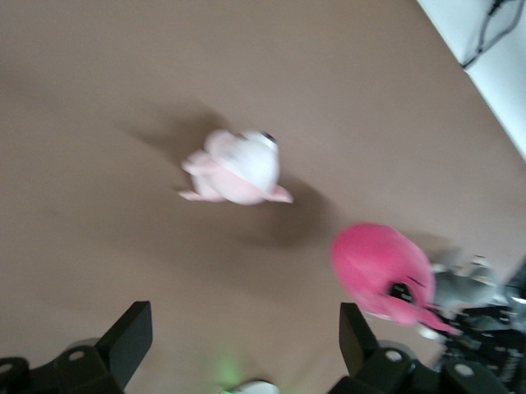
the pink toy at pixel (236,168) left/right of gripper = left
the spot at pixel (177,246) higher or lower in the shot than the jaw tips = higher
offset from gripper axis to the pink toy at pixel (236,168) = 3 cm left, 8 cm up
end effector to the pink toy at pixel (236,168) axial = 28 cm
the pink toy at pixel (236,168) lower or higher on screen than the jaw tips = higher
